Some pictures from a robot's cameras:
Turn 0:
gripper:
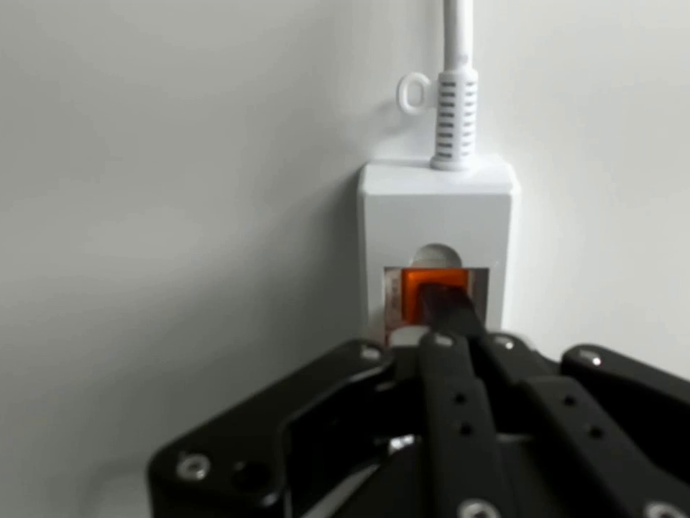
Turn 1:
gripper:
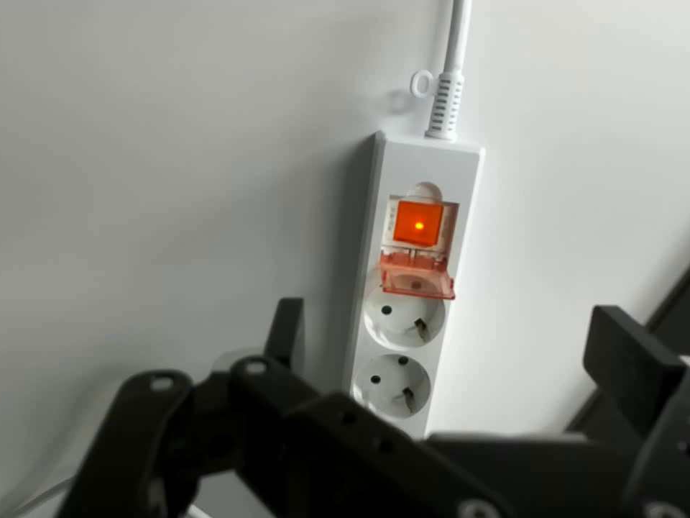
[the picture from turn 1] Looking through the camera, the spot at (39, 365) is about 12.3 in away.
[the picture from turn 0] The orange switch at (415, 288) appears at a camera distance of 6.5 in.
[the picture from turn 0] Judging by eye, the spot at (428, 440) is 3.4 in from the camera.
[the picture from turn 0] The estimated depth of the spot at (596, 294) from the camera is 8.0 in.
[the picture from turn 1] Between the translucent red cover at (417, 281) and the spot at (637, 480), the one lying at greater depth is the translucent red cover at (417, 281).
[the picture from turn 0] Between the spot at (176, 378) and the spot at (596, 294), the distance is 7.3 in.
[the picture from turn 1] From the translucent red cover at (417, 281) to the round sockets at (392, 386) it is 2.7 in.
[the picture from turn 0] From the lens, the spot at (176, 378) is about 9.6 in away.
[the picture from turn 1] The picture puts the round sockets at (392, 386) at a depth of 11.2 in.
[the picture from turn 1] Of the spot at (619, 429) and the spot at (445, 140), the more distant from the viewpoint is the spot at (619, 429).
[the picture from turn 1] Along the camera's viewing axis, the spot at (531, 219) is 11.2 in out.
